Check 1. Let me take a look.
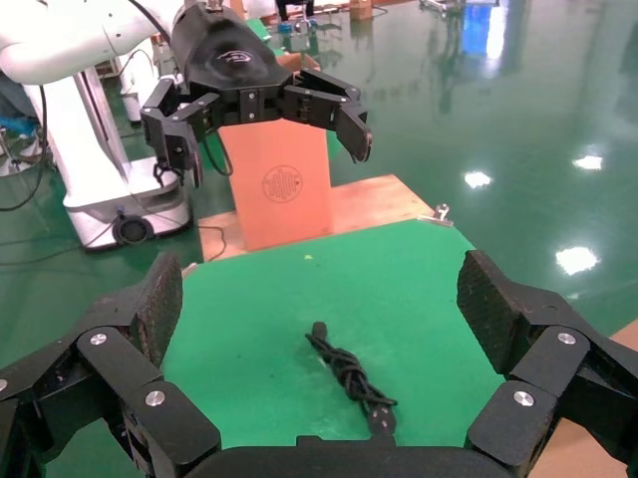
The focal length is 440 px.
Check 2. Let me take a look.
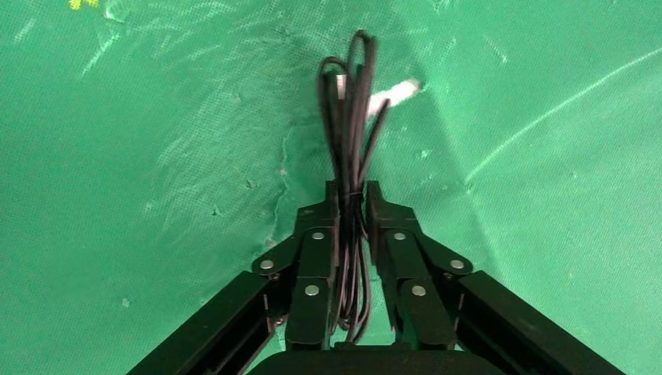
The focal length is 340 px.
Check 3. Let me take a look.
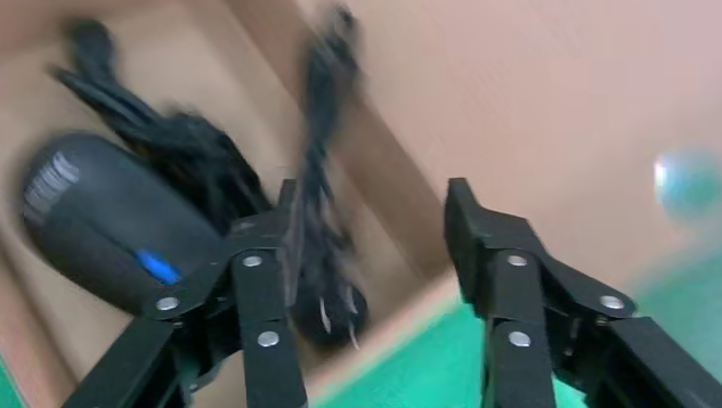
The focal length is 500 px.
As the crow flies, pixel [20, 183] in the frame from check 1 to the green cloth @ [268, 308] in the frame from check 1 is 271.3 centimeters.
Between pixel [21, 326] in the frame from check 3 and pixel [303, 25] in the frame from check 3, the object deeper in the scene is pixel [303, 25] in the frame from check 3.
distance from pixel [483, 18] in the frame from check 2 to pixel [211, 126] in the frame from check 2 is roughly 14.4 centimeters
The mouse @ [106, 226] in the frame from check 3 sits 21.4 centimeters from the camera.
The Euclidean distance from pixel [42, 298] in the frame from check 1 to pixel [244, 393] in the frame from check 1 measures 161.7 centimeters.
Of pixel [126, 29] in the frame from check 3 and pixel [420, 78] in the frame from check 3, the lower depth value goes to pixel [420, 78] in the frame from check 3.
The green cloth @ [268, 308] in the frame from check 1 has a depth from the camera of 72.4 centimeters.
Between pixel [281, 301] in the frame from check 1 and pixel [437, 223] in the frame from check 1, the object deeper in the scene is pixel [437, 223] in the frame from check 1.
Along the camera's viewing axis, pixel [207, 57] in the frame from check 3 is 31.9 centimeters out.
